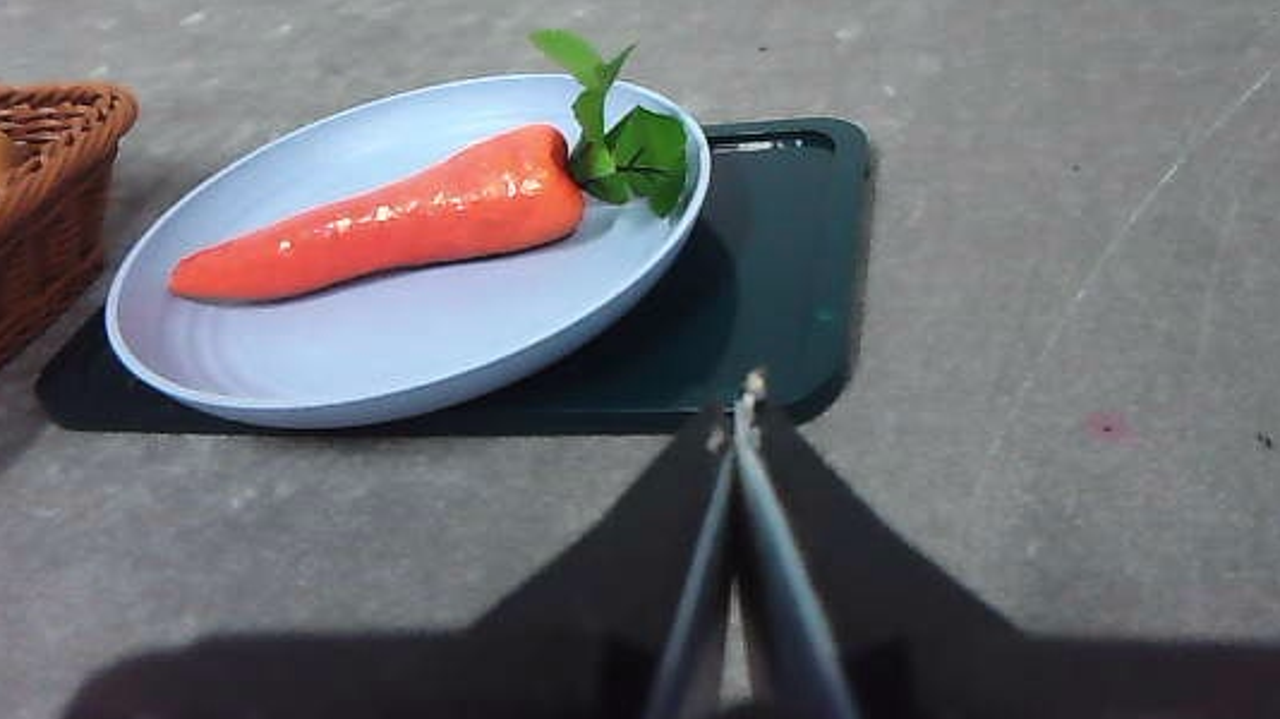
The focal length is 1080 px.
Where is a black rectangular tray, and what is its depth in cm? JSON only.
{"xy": [761, 291], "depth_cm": 35.0}
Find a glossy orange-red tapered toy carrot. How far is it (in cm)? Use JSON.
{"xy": [506, 195], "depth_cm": 36.2}
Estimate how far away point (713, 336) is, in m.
0.335
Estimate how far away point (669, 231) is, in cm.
35.4
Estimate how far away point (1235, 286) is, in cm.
32.4
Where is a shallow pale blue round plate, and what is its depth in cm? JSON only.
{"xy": [389, 346], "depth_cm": 34.8}
